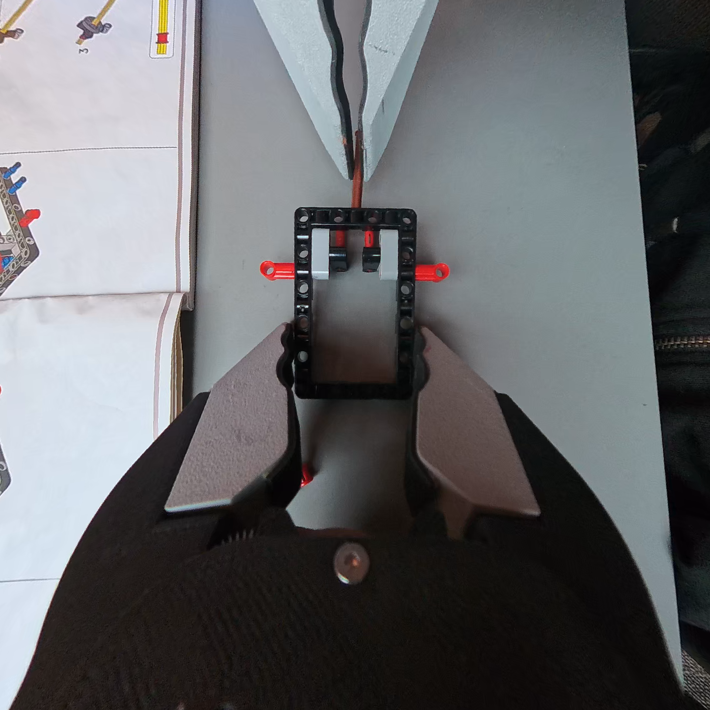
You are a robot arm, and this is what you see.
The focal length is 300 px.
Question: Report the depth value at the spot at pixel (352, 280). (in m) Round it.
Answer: 0.16 m

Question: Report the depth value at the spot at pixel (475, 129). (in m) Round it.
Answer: 0.18 m

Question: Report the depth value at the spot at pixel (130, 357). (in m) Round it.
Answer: 0.14 m

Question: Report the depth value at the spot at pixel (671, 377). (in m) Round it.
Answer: 0.15 m

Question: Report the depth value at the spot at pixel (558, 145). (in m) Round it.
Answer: 0.18 m

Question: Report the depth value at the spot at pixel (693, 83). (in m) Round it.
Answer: 0.27 m

